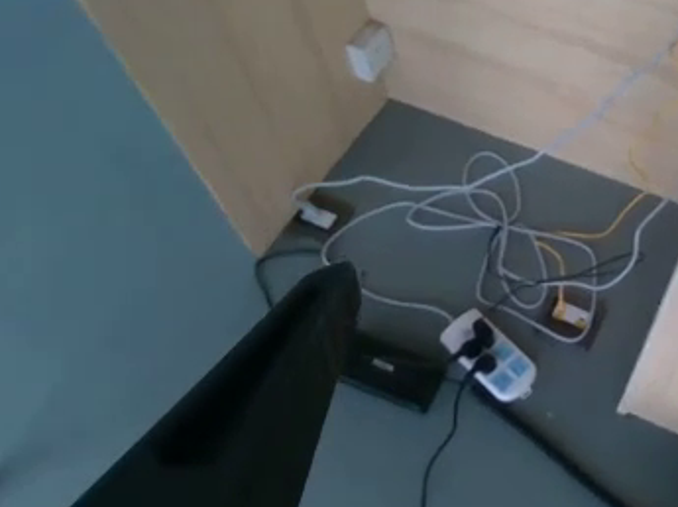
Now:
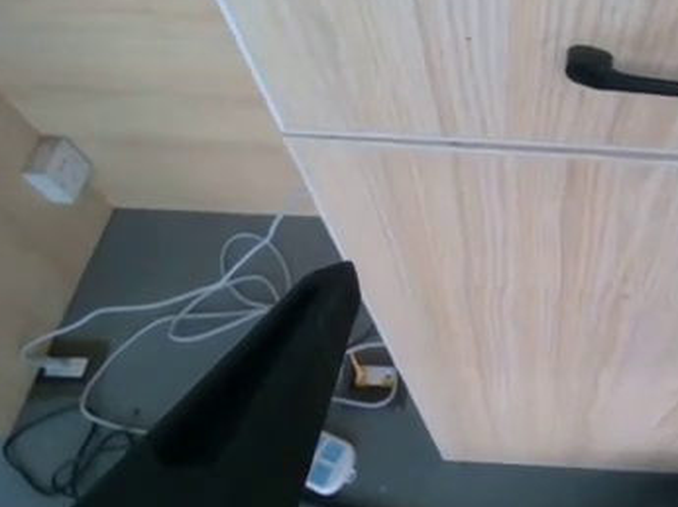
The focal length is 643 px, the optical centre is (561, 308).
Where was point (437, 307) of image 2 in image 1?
out of view
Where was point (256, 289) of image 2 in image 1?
[489, 204]
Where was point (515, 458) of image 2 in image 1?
out of view
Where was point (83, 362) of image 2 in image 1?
[332, 217]
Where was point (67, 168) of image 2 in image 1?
[380, 51]
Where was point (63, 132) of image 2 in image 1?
[386, 20]
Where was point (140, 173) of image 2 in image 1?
[428, 73]
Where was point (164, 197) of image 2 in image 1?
[436, 100]
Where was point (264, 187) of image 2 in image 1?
[528, 116]
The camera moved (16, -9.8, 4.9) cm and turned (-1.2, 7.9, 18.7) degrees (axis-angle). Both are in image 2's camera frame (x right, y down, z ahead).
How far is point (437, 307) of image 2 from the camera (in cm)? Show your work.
In image 1: out of view, so can't triangulate
Estimated depth ~ 49.2 cm
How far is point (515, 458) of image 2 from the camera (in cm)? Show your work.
In image 1: out of view, so can't triangulate
Estimated depth ~ 87.5 cm
